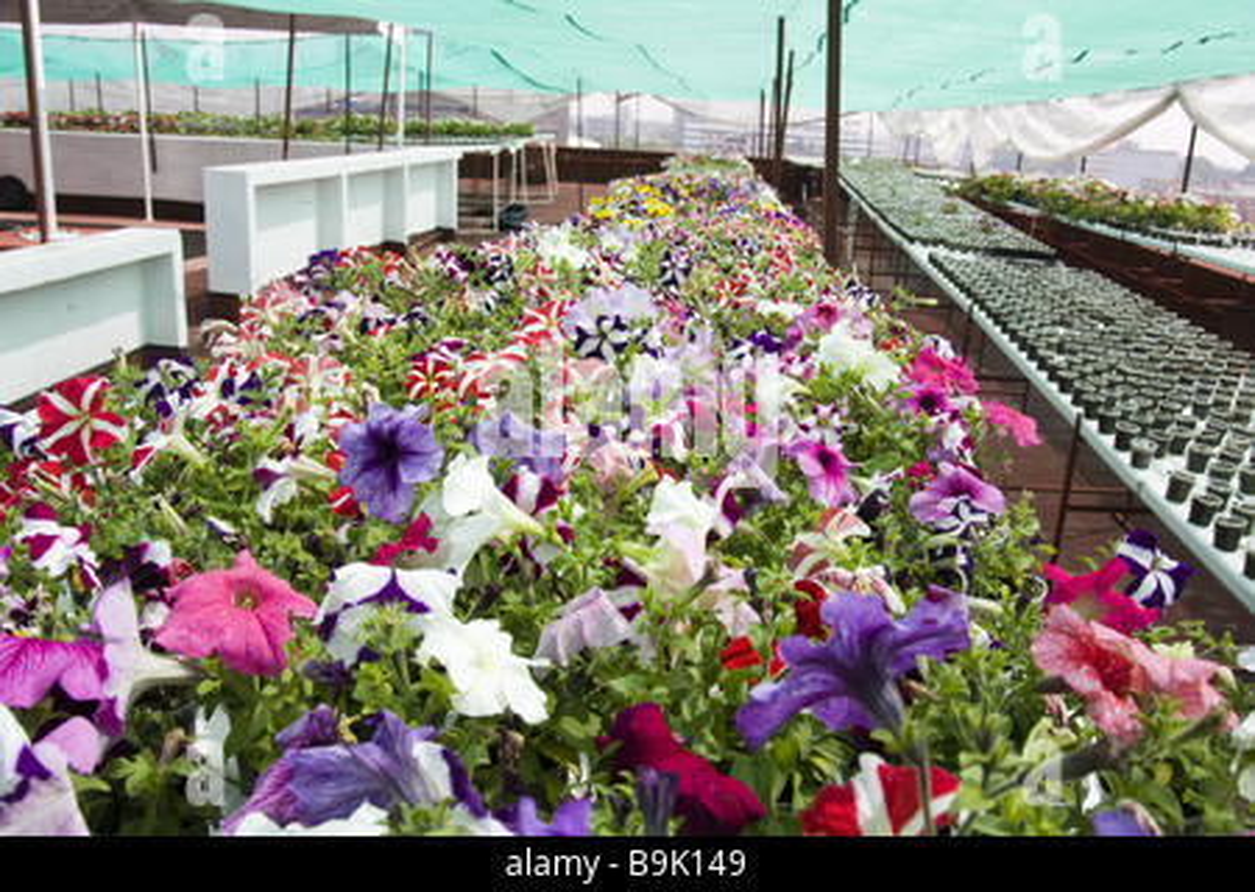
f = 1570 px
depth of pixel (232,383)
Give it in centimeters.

~71.6 centimeters.

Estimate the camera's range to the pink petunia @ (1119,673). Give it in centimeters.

~57.4 centimeters.

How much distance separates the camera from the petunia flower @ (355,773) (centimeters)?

~55.1 centimeters.

